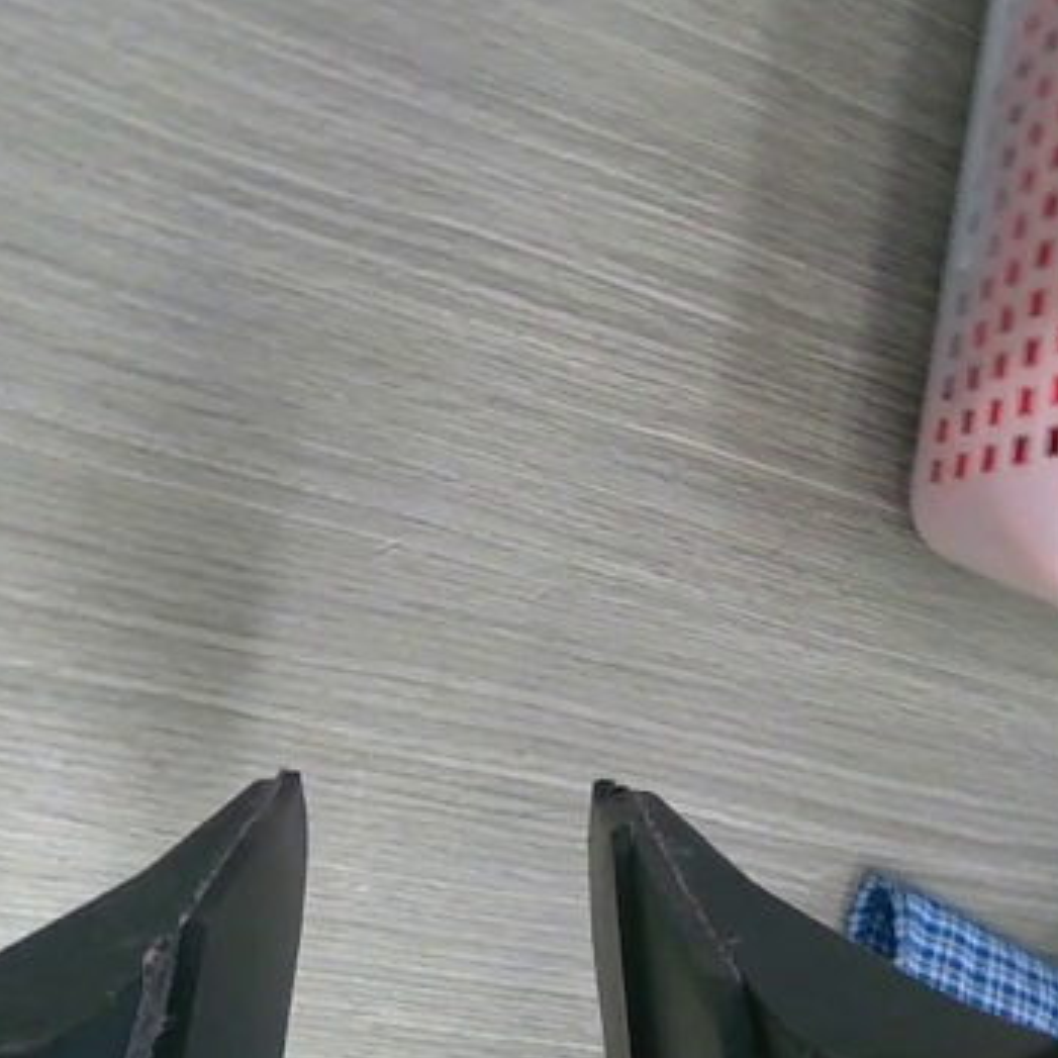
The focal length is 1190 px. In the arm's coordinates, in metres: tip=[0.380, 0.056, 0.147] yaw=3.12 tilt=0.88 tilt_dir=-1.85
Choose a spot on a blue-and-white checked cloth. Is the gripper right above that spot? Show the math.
Blue-and-white checked cloth: at (932, 941)
Where the gripper would land: (293, 733)
Gap right in the picture ≈ 0.170 m
Gap up in the picture ≈ -0.057 m
Picture right, in the arm's axes = (cos(yaw), sin(yaw)) = (cos(3.12), sin(3.12)) = (-1.000, 0.022)
Picture up, in the arm's axes = (-sin(yaw), cos(yaw)) = (-0.022, -1.000)
Move = gap right × picture right + gap up × picture up = 0.170 × (-1.000, 0.022) + (-0.057) × (-0.022, -1.000) = (-0.169, 0.061) m
Goal = tip + move = (0.380, 0.056) + (-0.169, 0.061) = (0.211, 0.117) m
Length of the move = √((-0.169)² + 0.061²) = 0.180 m
Lined up (within 0.02 m)? 0.180 ≥ 0.02, so no
